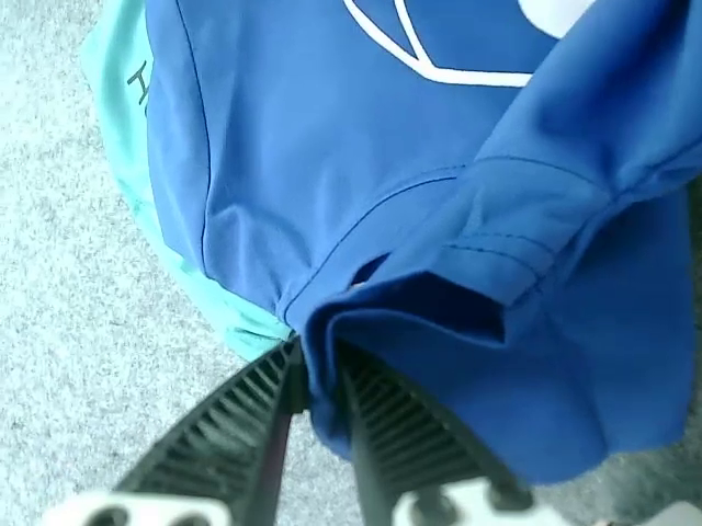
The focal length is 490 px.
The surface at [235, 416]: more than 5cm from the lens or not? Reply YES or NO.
YES.
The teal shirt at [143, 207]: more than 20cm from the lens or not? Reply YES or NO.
YES.
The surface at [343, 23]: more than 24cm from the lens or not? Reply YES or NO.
NO.
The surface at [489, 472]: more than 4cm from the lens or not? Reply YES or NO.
YES.
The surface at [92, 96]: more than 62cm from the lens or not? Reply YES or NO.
NO.
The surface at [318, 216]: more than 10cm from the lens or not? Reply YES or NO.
YES.
